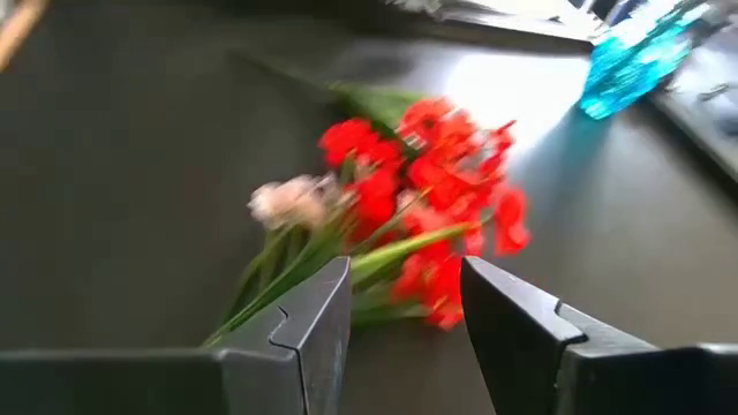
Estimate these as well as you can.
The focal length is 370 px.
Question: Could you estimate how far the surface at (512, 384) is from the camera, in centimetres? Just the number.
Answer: 7.5

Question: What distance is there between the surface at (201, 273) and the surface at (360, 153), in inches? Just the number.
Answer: 4.9

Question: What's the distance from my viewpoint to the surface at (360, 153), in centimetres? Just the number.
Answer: 25.1

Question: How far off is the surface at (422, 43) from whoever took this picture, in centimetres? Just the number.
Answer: 49.3

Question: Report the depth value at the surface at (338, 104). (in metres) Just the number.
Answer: 0.367

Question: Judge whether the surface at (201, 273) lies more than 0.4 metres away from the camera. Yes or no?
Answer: No

